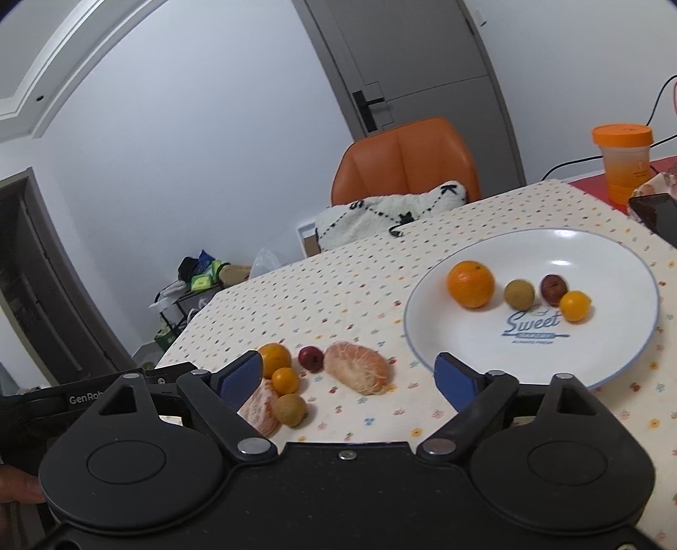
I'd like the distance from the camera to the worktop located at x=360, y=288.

407 mm

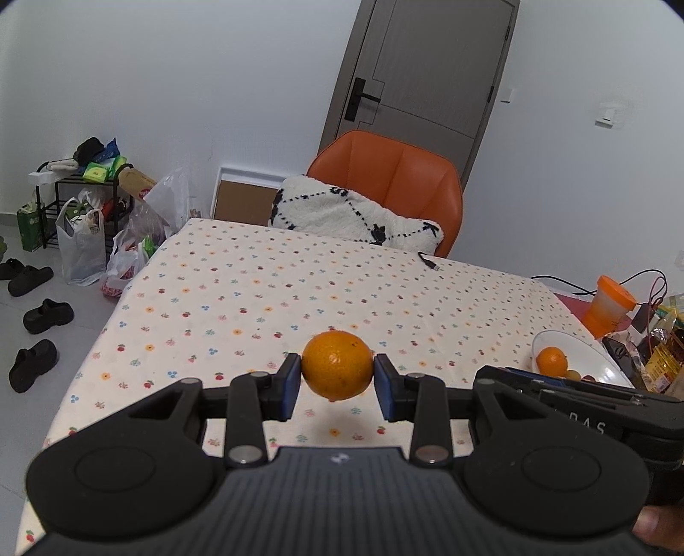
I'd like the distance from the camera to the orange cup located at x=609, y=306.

442 mm

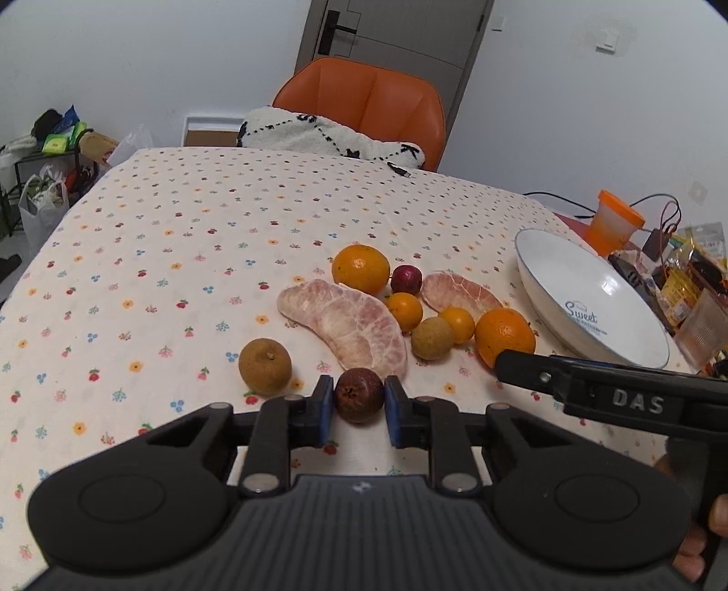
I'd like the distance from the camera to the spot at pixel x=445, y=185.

495 mm

